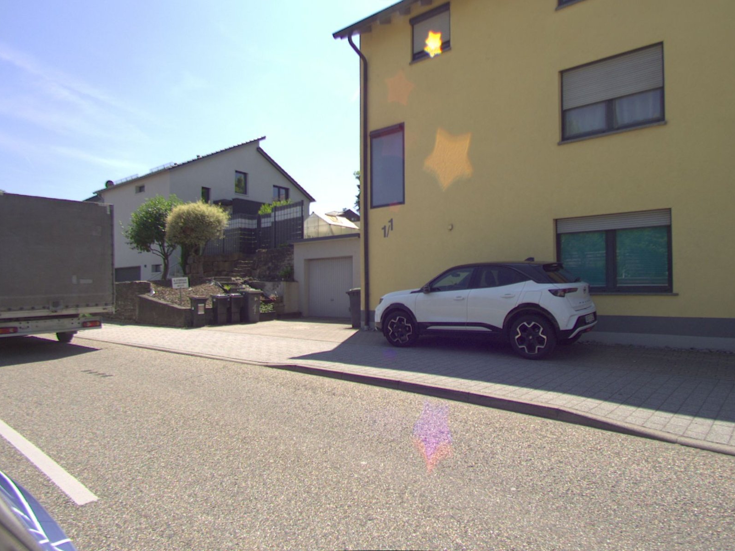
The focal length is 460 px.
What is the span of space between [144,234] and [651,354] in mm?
18754

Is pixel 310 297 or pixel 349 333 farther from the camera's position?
pixel 310 297

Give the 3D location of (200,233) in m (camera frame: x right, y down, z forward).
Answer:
(-6.52, -1.61, 18.24)

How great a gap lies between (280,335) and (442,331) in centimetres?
511

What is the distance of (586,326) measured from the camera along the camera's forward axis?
6899mm

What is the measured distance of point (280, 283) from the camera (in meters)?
17.5

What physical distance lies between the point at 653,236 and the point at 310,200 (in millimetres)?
28769

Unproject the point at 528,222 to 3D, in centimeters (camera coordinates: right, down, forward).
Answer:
(330, -104, 923)

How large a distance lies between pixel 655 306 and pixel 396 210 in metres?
5.96

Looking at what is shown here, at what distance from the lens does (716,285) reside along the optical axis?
719cm

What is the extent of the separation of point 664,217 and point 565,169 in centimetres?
194

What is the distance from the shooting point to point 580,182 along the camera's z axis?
858 centimetres

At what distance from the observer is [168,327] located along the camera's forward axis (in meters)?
14.3

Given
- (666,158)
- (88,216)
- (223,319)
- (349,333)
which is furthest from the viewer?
(223,319)

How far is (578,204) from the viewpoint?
28.3ft

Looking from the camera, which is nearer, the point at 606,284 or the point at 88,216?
the point at 606,284

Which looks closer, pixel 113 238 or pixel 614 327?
pixel 614 327

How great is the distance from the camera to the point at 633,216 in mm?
8153

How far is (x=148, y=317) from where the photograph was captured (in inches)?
594

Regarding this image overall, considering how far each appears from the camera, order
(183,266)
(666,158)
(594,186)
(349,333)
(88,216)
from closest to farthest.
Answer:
(666,158)
(594,186)
(88,216)
(349,333)
(183,266)

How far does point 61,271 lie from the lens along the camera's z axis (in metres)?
9.44

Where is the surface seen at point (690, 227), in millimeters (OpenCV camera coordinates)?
(5418, -782, 7454)

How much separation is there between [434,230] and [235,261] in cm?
1228
